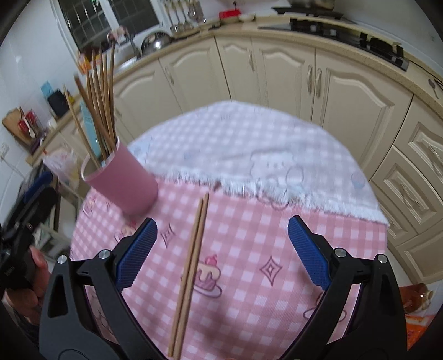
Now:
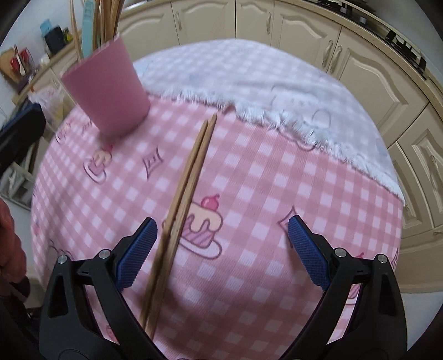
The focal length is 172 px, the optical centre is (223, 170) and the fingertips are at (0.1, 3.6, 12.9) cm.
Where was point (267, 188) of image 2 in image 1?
[250, 245]
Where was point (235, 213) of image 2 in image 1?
[228, 266]
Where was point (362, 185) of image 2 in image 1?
[335, 225]
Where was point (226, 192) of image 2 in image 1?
[221, 252]
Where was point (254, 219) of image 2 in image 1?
[242, 268]
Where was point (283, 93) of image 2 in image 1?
[260, 157]
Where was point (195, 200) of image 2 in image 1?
[201, 259]
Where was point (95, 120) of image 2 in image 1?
[117, 204]
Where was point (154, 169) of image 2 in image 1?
[170, 240]
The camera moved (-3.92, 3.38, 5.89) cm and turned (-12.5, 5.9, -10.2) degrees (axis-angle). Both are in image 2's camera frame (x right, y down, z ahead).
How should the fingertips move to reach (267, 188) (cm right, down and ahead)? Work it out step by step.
In image 1: (250, 245)
Lens distortion: small
With the camera's turn undone = (250, 245) rotated by (12.5, -5.9, 10.2) degrees = (221, 205)
Shift in x = 221 - 267 = -46 px
Pixels from centre = 221 - 223 = -2 px
Depth = (focal length · move right - pixels from centre · move ahead) / shift = (172 · (-3.92) - (-2) · 5.89) / (-46) = (-674.24 - (-11.78)) / (-46) = -662.46 / (-46) = 14.4 cm
Right of the camera ≈ 3.9 cm
Down from the camera ≈ 1.6 cm
Offset = (right, down, depth) - fingertips = (3.9, 1.6, 14.4) - (0.1, 3.6, 12.9) = (3.8, -2.0, 1.5) cm
Would the fingertips close on that exact spot? no
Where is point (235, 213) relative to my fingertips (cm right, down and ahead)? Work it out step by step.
In image 1: (228, 266)
Lens distortion: noticeable, but triangulation still works here
With the camera's turn undone = (228, 266) rotated by (12.5, -5.9, 10.2) degrees = (198, 220)
Shift in x = 198 - 235 = -37 px
Pixels from centre = 198 - 223 = -25 px
Depth = (focal length · move right - pixels from centre · move ahead) / shift = (172 · (-3.92) - (-25) · 5.89) / (-37) = (-674.24 - (-147.25)) / (-37) = -526.99 / (-37) = 14.2 cm
Right of the camera = (x - centre x) · depth / focal length = (235 - 223) · 14.2 / 172 = 1.0 cm
Down from the camera = (y - centre y) · depth / focal length = (213 - 170) · 14.2 / 172 = 3.6 cm
Offset = (right, down, depth) - fingertips = (1.0, 3.6, 14.2) - (0.1, 3.6, 12.9) = (0.9, 0.0, 1.3) cm
Would the fingertips close on that exact spot? maybe
